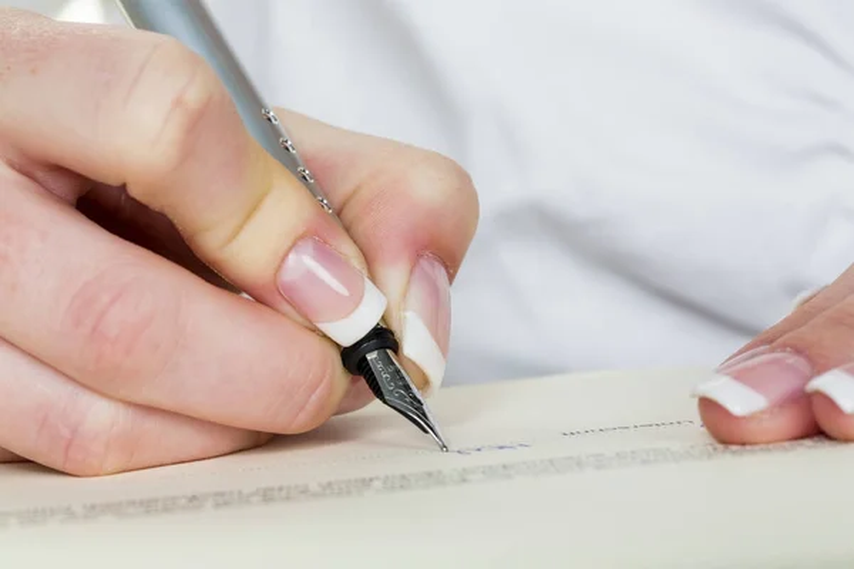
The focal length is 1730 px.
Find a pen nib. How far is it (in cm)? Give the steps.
Pixel: (399, 393)
Edges: (367, 354), (447, 451)
Size in the image = sqrt((447 - 367)**2 + (451 - 354)**2) = 126 px
Physical size ~ 1.5 cm
Distance = focal length * physical size / size in the image = 1730 * 1.5 / 126 = 20.6 cm
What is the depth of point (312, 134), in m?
0.236
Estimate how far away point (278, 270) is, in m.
0.205
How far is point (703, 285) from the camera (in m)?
0.278
